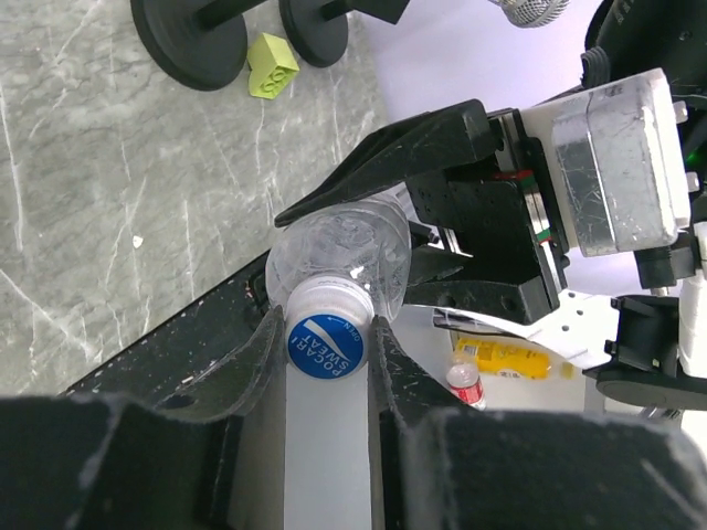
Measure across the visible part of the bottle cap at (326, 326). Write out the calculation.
Physical size: about 3.6 cm
Opposite edges: (317, 378), (336, 276)
Apparent size = sqrt((336 - 317)^2 + (378 - 276)^2) = 104 px
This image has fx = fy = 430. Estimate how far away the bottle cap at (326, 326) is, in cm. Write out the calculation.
Distance = focal length * physical size / apparent size = 430 * 3.6 / 104 = 14.9 cm
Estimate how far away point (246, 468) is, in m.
0.072
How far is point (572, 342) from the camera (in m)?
0.401
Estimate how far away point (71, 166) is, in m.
0.314
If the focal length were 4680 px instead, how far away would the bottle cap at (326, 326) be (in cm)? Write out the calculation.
Distance = focal length * physical size / apparent size = 4680 * 3.6 / 104 = 162.0 cm
